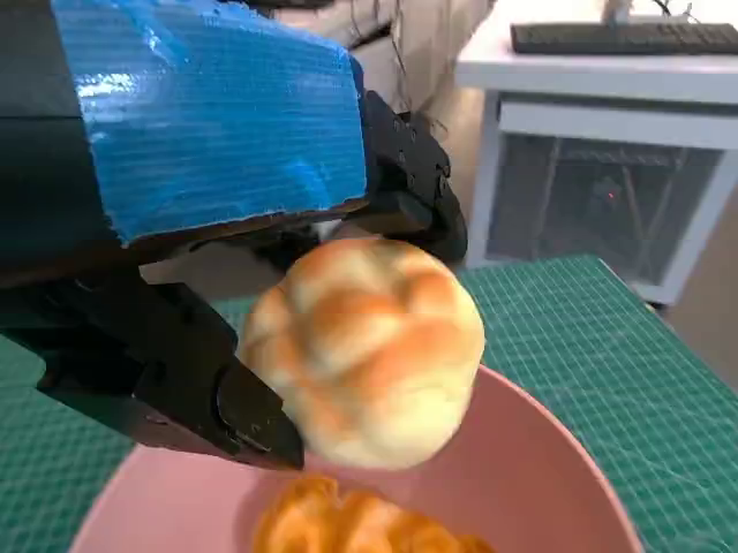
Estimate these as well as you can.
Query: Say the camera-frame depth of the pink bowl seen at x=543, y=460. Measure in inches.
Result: Approx. 8.0 inches
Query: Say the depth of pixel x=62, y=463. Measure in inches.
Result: Approx. 11.3 inches
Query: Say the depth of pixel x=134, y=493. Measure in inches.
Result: Approx. 7.0 inches
